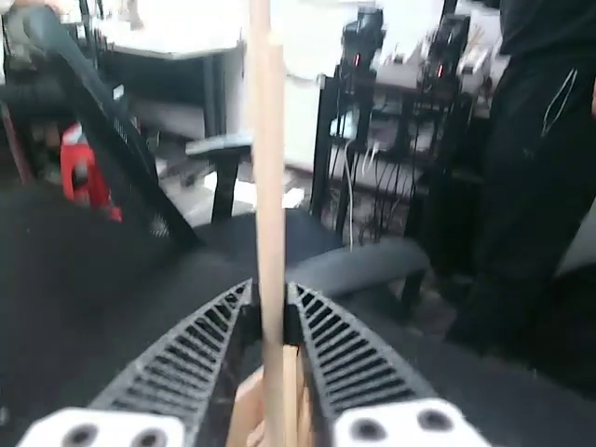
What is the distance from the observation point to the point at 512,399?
13.76 inches

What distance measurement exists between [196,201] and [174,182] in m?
0.169

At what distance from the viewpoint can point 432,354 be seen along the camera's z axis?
1.254ft

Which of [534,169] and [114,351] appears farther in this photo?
[534,169]

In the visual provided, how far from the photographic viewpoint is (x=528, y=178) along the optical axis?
0.700 m

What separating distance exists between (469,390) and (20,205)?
0.569m

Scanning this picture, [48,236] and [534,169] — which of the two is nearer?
[48,236]

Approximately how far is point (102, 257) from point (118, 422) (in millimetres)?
443

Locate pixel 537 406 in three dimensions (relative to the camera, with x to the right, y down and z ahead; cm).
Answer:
(20.0, 15.5, 34.6)

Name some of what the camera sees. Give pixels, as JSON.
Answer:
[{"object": "chopstick", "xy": [268, 168]}]

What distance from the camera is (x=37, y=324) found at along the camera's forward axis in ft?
1.279

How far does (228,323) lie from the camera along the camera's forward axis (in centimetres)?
10.6

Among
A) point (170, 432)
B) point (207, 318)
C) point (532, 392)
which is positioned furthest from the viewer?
point (532, 392)

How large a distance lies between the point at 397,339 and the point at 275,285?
1.006 feet

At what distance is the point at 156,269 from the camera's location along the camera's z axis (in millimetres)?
463

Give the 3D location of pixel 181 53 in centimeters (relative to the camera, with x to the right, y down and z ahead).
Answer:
(-38.7, -56.9, 147.4)

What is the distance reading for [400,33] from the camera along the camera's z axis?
149.9cm

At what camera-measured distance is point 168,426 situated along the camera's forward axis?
73mm
